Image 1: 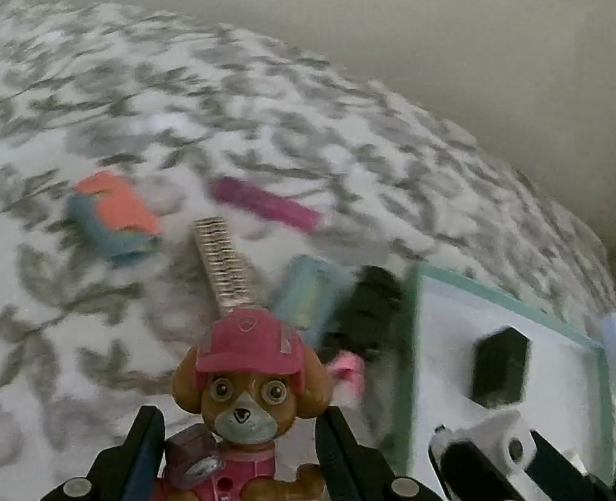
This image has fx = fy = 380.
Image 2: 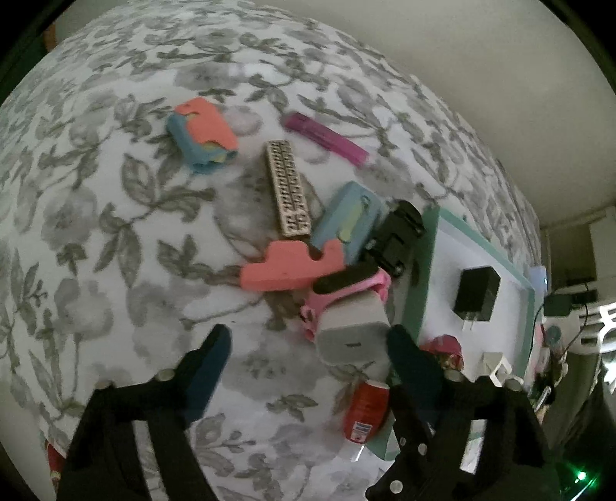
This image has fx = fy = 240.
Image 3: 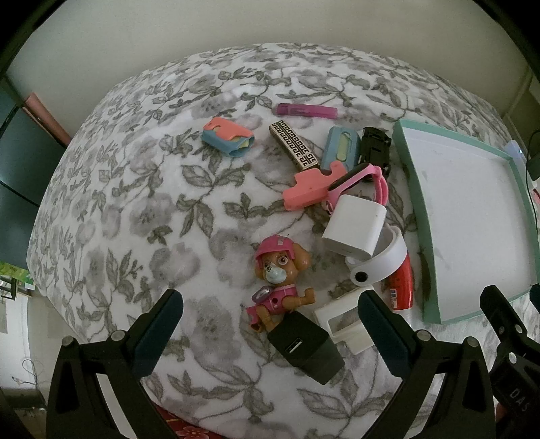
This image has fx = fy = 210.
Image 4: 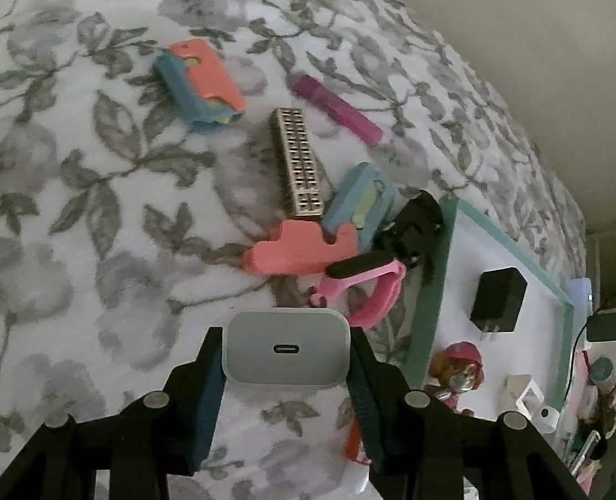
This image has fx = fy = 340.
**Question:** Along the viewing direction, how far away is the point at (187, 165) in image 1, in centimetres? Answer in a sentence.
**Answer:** The distance between the lens and the point at (187, 165) in image 1 is 28.4 cm.

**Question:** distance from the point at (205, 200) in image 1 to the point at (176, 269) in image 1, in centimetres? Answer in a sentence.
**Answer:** From the point at (205, 200) in image 1 to the point at (176, 269) in image 1 it is 6.3 cm.

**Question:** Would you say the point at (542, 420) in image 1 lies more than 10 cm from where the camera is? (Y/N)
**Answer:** Y

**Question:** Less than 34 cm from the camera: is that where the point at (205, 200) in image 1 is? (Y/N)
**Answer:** Y

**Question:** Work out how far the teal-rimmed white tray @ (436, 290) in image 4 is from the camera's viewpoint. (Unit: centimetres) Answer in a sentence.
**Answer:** From the lens, the teal-rimmed white tray @ (436, 290) in image 4 is about 23.5 cm away.

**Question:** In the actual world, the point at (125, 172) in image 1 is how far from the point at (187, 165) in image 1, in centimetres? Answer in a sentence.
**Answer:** The distance of the point at (125, 172) in image 1 from the point at (187, 165) in image 1 is about 4.9 cm.

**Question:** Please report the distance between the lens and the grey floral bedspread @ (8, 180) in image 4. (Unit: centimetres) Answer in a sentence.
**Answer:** The picture puts the grey floral bedspread @ (8, 180) in image 4 at a depth of 13.7 cm.

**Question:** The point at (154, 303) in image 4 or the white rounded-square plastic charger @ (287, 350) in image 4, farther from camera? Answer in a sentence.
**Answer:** When the point at (154, 303) in image 4 and the white rounded-square plastic charger @ (287, 350) in image 4 are compared by camera distance, the farther is the point at (154, 303) in image 4.

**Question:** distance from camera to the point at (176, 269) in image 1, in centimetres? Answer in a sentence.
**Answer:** The depth of the point at (176, 269) in image 1 is 23.3 cm.

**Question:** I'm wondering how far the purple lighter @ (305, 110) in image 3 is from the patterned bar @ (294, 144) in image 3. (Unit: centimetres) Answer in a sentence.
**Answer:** Between the patterned bar @ (294, 144) in image 3 and the purple lighter @ (305, 110) in image 3, the distance is 7.2 cm.

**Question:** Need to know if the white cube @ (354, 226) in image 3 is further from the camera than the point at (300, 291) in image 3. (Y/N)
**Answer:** N

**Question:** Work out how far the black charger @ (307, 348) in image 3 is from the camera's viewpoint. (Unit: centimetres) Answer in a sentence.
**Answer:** The estimated depth of the black charger @ (307, 348) in image 3 from the camera is 11.4 cm.

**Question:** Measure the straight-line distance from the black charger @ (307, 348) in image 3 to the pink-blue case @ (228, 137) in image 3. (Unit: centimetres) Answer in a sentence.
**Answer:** The real-world distance between the black charger @ (307, 348) in image 3 and the pink-blue case @ (228, 137) in image 3 is approximately 22.5 cm.

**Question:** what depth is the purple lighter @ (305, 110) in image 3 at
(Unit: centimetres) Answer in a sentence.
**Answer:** The camera is separated from the purple lighter @ (305, 110) in image 3 by 23.5 cm.

